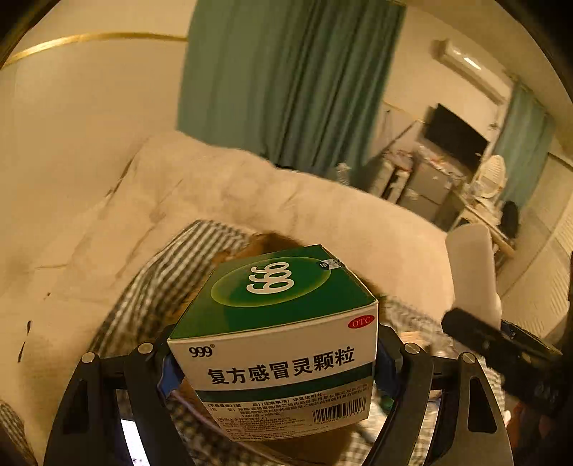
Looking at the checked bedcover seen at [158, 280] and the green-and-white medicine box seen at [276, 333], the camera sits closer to the green-and-white medicine box.
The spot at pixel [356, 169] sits two hundred eight centimetres from the camera.
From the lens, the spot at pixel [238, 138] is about one hundred forty-three centimetres away.
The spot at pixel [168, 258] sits thirty-seven centimetres from the camera.
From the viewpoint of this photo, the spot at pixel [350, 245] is fifty-one centimetres away.
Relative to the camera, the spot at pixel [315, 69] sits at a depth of one hundred sixty centimetres.
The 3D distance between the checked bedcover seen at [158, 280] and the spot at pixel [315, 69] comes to two hundred twenty-two centimetres.
